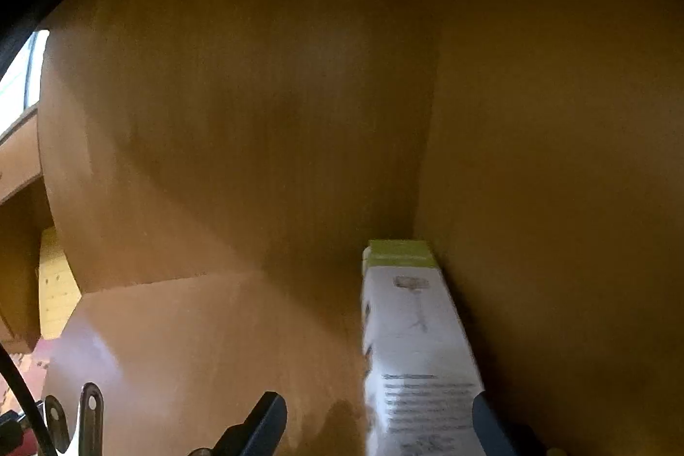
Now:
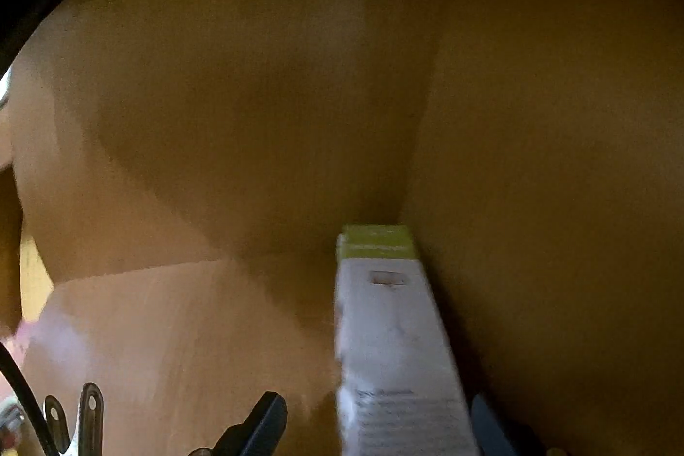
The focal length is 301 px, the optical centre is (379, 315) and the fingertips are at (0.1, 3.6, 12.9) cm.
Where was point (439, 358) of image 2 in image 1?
[458, 350]
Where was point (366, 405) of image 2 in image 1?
[392, 386]
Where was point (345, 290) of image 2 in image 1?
[372, 292]
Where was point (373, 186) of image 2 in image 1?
[390, 200]
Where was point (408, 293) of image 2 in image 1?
[429, 295]
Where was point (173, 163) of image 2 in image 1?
[200, 179]
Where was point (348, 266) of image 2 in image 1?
[374, 272]
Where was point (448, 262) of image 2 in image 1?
[463, 268]
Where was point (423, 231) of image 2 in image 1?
[439, 240]
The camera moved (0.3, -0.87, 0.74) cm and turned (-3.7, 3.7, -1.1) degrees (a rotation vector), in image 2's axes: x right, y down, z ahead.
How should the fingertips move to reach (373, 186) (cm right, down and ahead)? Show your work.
Same point in image 1: (390, 200)
Lens distortion: small
With the camera's turn undone = (390, 200) rotated by (3.7, -3.7, 1.1) degrees = (373, 177)
Parallax in y = 177 - 186 = -9 px, too small to triangulate
Depth by eye: about 23.7 cm
Right of the camera: about -0.5 cm
Down from the camera: about -10.9 cm
From the fingertips = (right, down, depth) - fingertips = (-0.5, -10.9, 23.7) - (0.1, 3.6, 12.9) = (-0.6, -14.5, 10.8) cm
Between the fingers? no
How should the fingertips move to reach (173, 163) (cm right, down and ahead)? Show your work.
Same point in image 1: (200, 179)
Lens distortion: too large to triangulate
Depth by eye: about 17.0 cm
Right of the camera: about -16.0 cm
Down from the camera: about -11.8 cm
From the fingertips = (right, down, depth) - fingertips = (-16.0, -11.8, 17.0) - (0.1, 3.6, 12.9) = (-16.1, -15.4, 4.1) cm
Between the fingers? no
